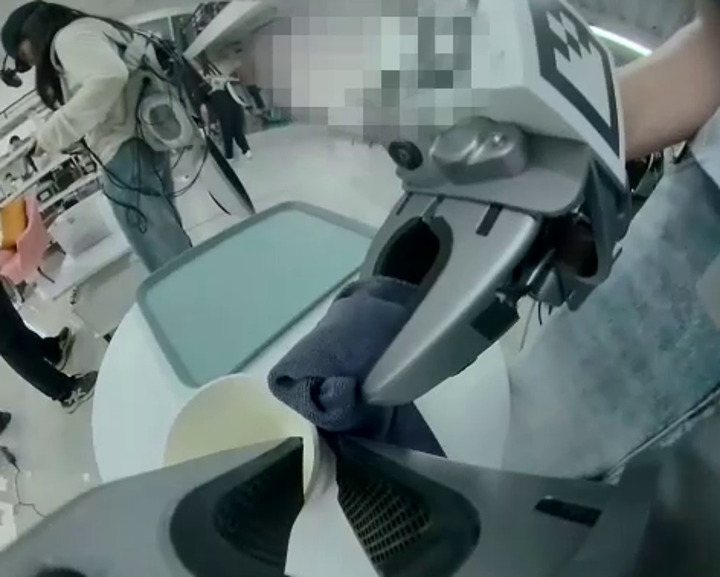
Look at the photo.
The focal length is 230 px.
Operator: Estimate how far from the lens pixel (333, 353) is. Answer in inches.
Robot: 3.7 inches
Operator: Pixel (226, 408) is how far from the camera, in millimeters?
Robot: 104 millimeters
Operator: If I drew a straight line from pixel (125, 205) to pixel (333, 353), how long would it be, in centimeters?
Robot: 89.9 centimeters
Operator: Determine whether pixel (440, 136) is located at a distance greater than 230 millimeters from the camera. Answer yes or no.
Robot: no
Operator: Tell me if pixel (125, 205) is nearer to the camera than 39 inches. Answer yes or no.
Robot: yes
